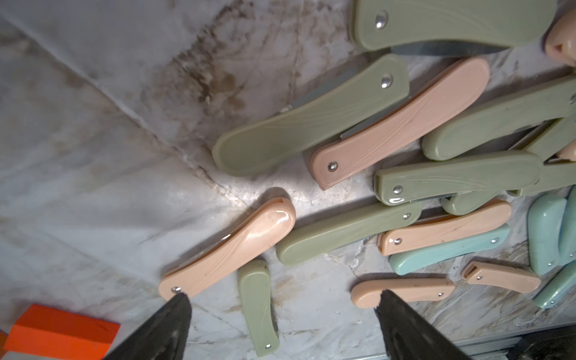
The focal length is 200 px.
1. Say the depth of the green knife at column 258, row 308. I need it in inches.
6 in
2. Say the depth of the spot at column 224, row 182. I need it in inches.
4 in
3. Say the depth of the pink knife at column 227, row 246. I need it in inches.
5 in
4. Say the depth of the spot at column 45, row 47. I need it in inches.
3 in
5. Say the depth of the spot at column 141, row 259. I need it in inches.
5 in
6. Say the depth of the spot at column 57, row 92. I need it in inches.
3 in
